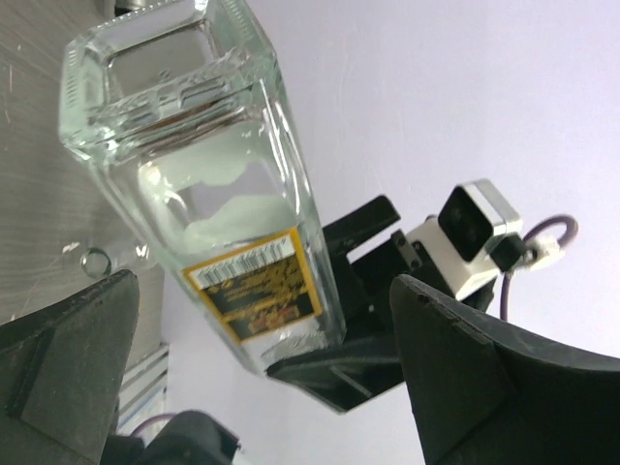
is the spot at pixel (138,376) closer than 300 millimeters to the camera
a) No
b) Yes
a)
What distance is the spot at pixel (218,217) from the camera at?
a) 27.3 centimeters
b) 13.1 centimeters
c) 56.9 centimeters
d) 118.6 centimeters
b)
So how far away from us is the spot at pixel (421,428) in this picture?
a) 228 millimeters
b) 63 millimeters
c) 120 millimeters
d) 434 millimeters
c)
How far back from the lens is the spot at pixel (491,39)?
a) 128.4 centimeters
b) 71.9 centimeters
b)
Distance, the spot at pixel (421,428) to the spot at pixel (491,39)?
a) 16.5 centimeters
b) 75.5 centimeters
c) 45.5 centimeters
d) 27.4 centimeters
b)
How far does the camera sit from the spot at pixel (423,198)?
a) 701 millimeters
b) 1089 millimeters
a)
